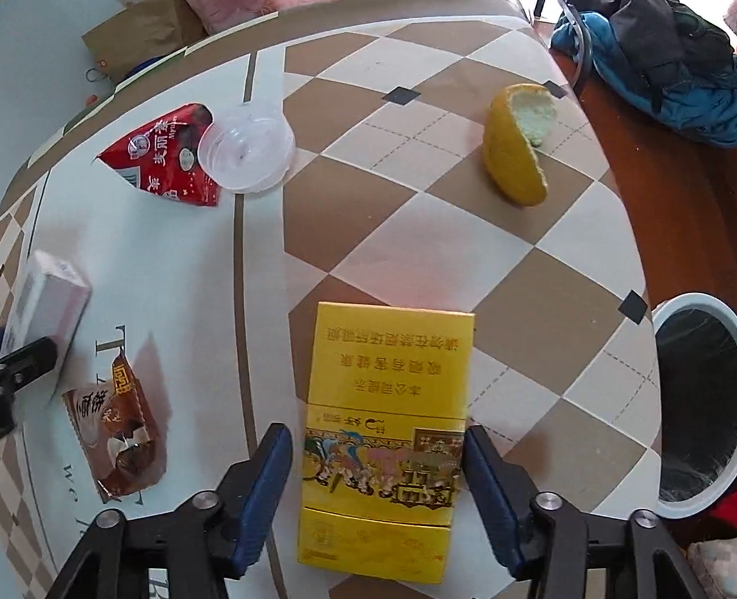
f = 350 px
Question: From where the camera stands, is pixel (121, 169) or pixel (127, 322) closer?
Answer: pixel (121, 169)

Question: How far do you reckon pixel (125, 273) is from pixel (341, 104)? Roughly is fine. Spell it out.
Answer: fifteen centimetres

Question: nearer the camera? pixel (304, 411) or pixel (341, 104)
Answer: pixel (304, 411)

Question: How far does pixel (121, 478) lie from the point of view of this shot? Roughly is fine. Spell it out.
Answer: twelve centimetres

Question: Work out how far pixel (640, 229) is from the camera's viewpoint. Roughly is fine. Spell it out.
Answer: fifty-five centimetres

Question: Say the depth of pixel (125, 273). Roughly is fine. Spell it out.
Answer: sixteen centimetres

